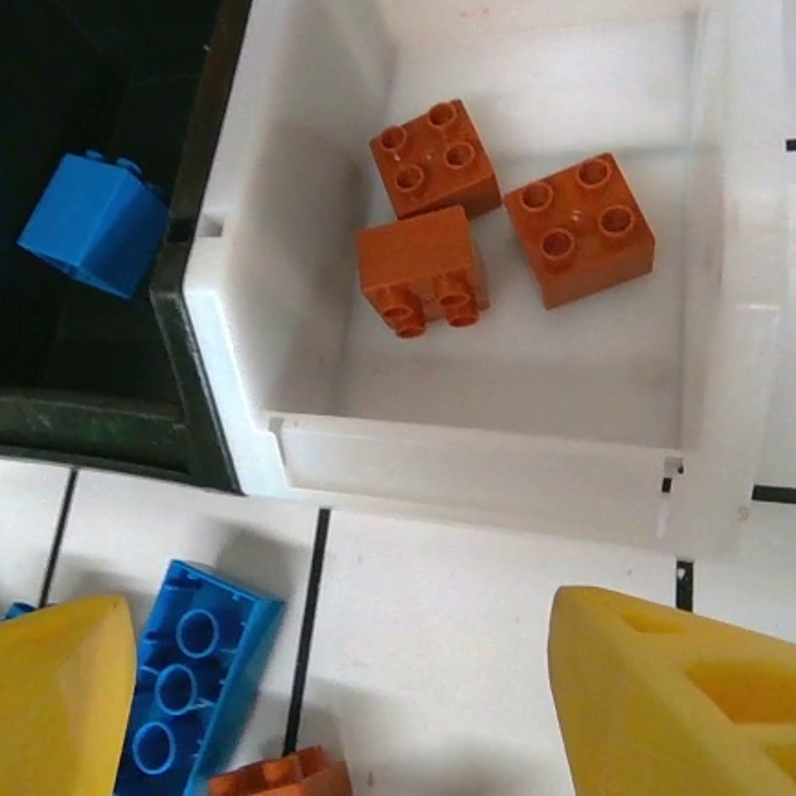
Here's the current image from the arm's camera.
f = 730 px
The blue brick at <94, 227> reaches the orange lego at <434, 162> after moving, by the camera's directions, 113 mm to the right, 14 mm up and 29 mm back.
Horizontal move in the image needed to bring the orange-brown brick at <581, 227> to the blue brick at <94, 227>: left.
